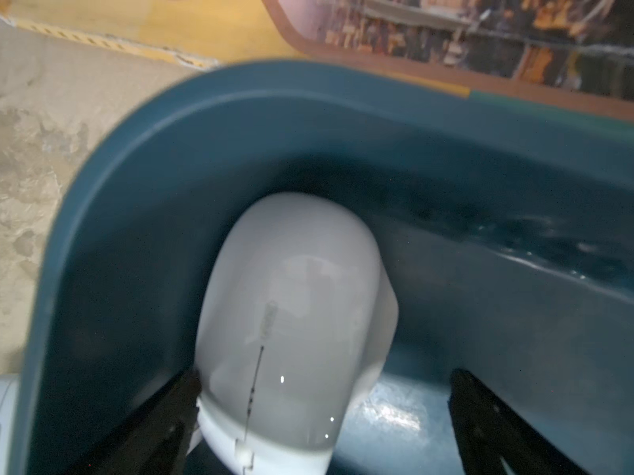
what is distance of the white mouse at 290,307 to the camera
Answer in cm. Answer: ~7.9 centimeters
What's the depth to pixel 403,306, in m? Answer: ~0.104 meters
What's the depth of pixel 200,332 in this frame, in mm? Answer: ~91 millimeters
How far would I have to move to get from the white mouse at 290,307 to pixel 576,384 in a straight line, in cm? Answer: ~10.9 centimeters
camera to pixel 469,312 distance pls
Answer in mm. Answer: ~99 millimeters
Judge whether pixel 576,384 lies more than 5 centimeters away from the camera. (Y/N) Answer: Y
